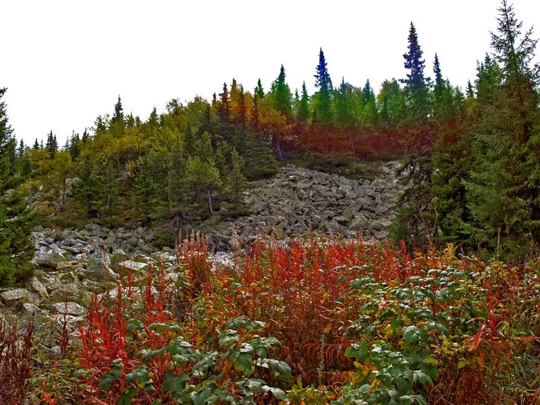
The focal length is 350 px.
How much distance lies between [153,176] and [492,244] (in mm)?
38568

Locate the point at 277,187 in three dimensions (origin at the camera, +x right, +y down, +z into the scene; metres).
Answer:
(0.75, -1.54, 37.44)

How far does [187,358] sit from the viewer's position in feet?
7.30

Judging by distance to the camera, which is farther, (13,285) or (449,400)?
(13,285)

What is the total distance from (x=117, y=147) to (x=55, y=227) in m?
21.0

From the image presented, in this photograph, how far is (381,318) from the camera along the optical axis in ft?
9.11

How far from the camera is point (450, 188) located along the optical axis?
14.5 m

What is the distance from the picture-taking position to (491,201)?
1173 centimetres

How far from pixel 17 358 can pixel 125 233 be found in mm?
30776

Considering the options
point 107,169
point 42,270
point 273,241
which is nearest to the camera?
point 273,241

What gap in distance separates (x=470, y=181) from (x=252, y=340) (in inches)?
580

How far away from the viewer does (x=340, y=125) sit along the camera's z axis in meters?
49.5

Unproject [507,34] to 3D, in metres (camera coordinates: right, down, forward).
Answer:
(8.83, -6.23, 13.05)

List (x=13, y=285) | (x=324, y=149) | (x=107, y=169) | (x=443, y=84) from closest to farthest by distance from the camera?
1. (x=13, y=285)
2. (x=107, y=169)
3. (x=324, y=149)
4. (x=443, y=84)

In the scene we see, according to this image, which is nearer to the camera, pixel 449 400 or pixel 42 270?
pixel 449 400

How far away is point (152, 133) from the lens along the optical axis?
184 feet

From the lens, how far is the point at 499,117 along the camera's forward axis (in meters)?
12.0

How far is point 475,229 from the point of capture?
40.3ft

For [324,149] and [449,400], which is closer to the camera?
[449,400]

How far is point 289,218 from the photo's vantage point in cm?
2930

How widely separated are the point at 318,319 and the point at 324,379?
541 mm

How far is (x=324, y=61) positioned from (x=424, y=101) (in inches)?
2399

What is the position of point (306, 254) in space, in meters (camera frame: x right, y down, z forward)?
(0.63, 0.91, 6.11)
